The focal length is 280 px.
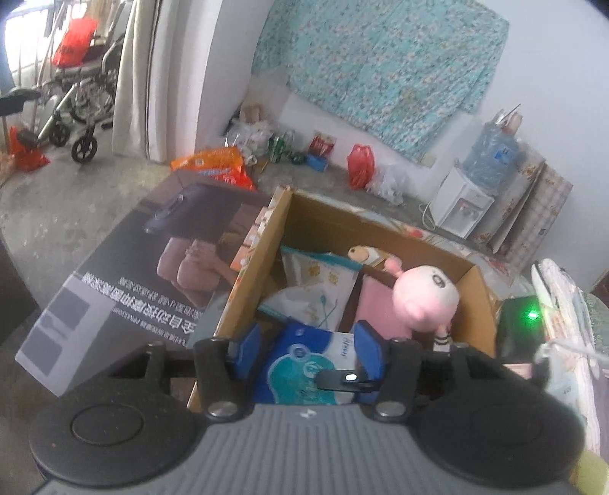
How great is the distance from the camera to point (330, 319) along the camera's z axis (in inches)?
12.88

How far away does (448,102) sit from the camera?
1369mm

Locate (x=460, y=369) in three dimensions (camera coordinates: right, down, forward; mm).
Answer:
(47, 34, 74)

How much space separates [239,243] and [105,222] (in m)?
0.855

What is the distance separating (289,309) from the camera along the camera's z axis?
0.321m

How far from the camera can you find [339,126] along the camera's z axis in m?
1.643

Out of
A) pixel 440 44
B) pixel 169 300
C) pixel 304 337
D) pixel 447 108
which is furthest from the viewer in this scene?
pixel 447 108

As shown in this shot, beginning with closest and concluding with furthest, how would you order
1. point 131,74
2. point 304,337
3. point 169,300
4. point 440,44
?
point 304,337
point 169,300
point 131,74
point 440,44

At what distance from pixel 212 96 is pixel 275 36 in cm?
59.4

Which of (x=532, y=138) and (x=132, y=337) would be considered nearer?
(x=132, y=337)

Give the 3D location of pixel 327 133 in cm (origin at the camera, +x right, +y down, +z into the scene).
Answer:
(12.2, -80.5, 168.7)

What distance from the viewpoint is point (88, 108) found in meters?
1.018

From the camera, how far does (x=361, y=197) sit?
65.26 inches

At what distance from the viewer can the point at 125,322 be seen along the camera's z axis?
32.9 centimetres

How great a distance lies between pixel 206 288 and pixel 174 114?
120.8cm

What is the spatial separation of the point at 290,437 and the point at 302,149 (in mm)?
1898

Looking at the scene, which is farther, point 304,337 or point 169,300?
point 169,300

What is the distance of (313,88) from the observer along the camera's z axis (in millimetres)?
1500

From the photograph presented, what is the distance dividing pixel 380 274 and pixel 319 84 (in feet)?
5.032

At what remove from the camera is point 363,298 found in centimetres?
35.8

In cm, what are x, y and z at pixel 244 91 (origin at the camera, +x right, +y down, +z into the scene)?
(-40.1, -106.2, 153.3)

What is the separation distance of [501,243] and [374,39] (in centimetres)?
154.0

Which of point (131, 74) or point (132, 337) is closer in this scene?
point (132, 337)
